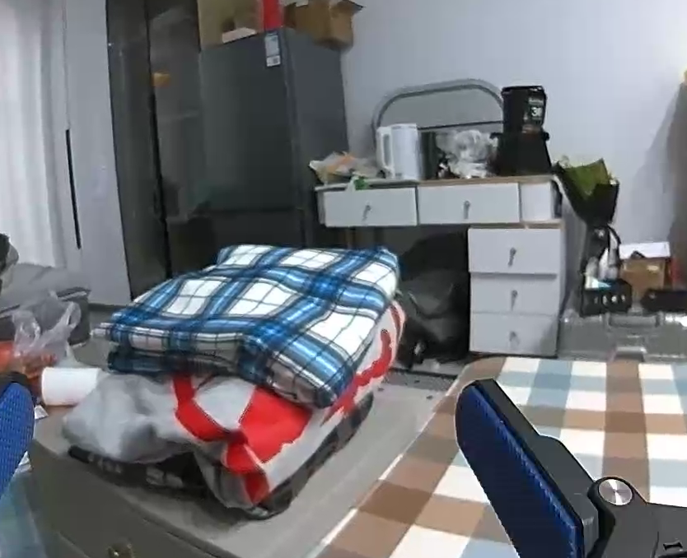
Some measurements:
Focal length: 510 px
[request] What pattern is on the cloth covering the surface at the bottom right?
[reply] It has a checked pattern of brown, white and pale blue-grey.
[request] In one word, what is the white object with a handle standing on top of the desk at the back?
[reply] Kettle
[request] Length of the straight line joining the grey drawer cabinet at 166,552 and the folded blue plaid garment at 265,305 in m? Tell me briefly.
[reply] Just about 0.26 metres.
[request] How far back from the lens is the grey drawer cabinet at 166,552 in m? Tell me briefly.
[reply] Somewhere near 0.41 metres.
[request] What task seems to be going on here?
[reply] Folding and stacking cloth items
